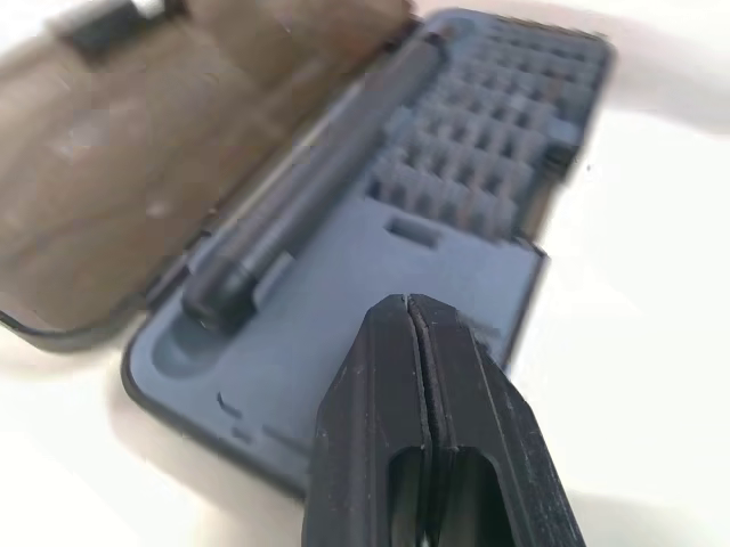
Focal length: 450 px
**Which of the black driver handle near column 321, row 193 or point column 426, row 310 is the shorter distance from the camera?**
point column 426, row 310

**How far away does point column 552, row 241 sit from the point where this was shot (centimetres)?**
12.2 centimetres

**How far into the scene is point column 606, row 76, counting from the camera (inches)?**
6.5 inches

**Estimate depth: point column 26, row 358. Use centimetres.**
10.8 centimetres

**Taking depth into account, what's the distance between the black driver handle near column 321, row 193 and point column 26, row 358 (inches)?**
3.4 inches

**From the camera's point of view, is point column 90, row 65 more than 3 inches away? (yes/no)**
yes

